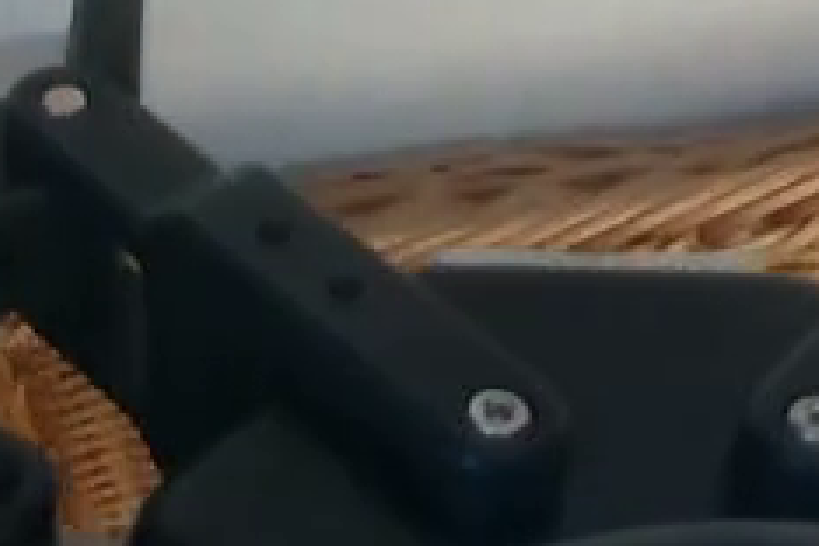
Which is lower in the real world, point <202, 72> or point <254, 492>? Point <202, 72> is lower.
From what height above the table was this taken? It's 35.7 centimetres up.
